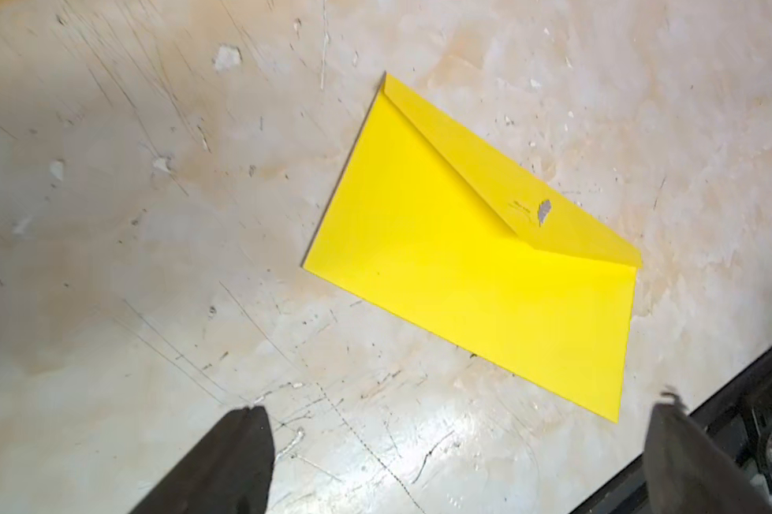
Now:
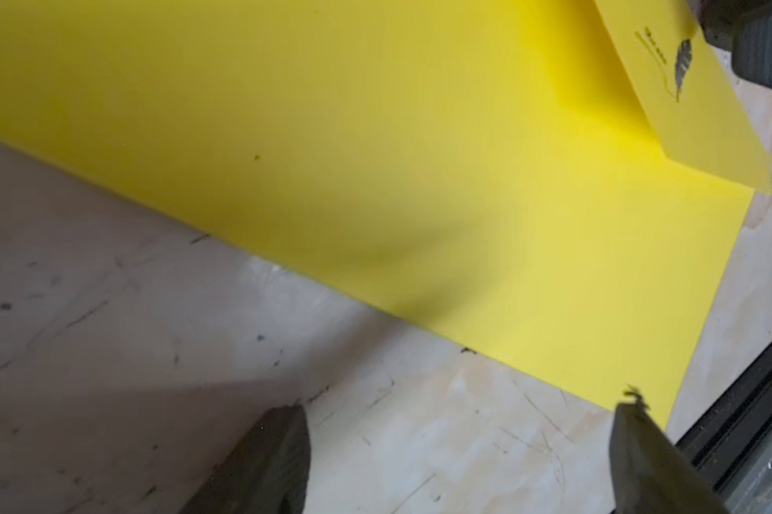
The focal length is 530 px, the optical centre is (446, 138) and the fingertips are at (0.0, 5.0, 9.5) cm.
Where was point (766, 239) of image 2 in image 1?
[661, 325]
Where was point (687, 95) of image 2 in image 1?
[547, 223]
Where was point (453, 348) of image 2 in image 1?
[464, 356]
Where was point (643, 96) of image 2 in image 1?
[516, 228]
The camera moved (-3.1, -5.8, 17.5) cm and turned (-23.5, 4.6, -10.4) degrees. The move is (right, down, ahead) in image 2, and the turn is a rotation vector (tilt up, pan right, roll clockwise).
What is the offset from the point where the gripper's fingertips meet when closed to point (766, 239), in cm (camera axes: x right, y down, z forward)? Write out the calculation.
In image 1: (661, 325)
Lens distortion: small
Corrected for the turn = (661, 325) rotated by (23.5, -4.6, 10.4) degrees = (586, 128)
Parallax in x = 586 - 766 = -180 px
Pixels from centre = 586 - 446 = 140 px
Depth = (focal length × move right - pixels from centre × move ahead) / parallax = (530 × (-3.1) - 140 × 17.5) / (-180) = (-1643 - 2450) / (-180) = -4093 / (-180) = 22.7 cm
Right of the camera ≈ 13.7 cm
Down from the camera ≈ 4.1 cm
From the fingertips = (right, down, depth) - fingertips = (13.7, 4.1, 22.7) - (0.0, 5.0, 9.5) = (13.7, -0.9, 13.2) cm
Between the fingers? no
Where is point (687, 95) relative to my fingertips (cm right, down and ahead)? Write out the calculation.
In image 1: (547, 223)
Lens distortion: small
Corrected for the turn = (547, 223) rotated by (23.5, -4.6, 10.4) degrees = (507, 17)
Parallax in x = 507 - 687 = -180 px
Pixels from centre = 507 - 446 = 61 px
Depth = (focal length × move right - pixels from centre × move ahead) / parallax = (530 × (-3.1) - 61 × 17.5) / (-180) = (-1643 - 1067.5) / (-180) = -2710.5 / (-180) = 15.1 cm
Right of the camera = (x - centre x) × depth / focal length = (687 - 446) × 15.1 / 530 = 6.9 cm
Down from the camera = (y - centre y) × depth / focal length = (95 - 138) × 15.1 / 530 = -1.2 cm
From the fingertips = (right, down, depth) - fingertips = (6.9, -1.2, 15.1) - (0.0, 5.0, 9.5) = (6.9, -6.2, 5.6) cm
Between the fingers? no
